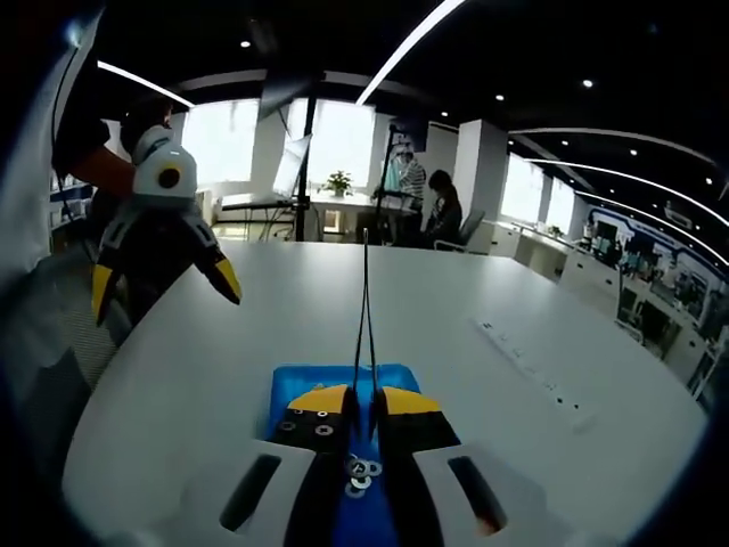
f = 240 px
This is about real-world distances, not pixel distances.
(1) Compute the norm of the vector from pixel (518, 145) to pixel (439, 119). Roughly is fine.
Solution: roughly 6 ft
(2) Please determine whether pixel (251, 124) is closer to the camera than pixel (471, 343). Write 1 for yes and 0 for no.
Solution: 0
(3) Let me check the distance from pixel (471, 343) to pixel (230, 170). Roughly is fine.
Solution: roughly 15 ft
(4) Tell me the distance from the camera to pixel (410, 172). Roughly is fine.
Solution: roughly 6 ft
